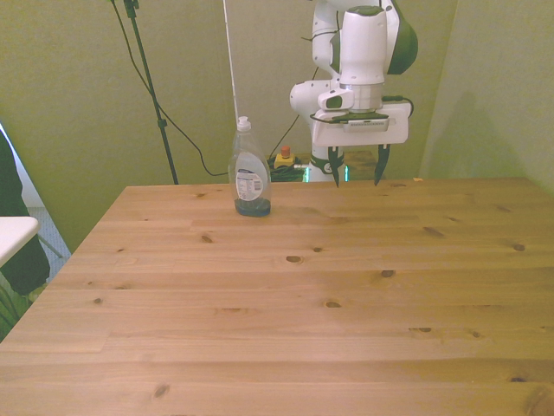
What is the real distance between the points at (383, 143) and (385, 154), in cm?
2.9
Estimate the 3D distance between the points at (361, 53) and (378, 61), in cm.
3.7
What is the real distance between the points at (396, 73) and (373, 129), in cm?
14.1
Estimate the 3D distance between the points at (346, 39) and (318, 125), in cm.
16.3
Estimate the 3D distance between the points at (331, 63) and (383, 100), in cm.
13.7
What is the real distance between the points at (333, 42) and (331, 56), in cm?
2.7
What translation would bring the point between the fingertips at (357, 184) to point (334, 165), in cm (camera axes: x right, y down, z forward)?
-5.9, -4.0, -3.2
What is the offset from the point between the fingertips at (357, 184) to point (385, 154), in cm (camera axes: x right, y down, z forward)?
4.9, -6.0, -4.5
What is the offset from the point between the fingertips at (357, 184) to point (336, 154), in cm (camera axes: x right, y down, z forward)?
-5.7, -6.1, -4.3
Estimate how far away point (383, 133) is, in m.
0.70
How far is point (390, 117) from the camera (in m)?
0.68
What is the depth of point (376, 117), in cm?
68.4
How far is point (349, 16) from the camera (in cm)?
60.8
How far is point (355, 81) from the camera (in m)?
0.64
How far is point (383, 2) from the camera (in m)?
0.74
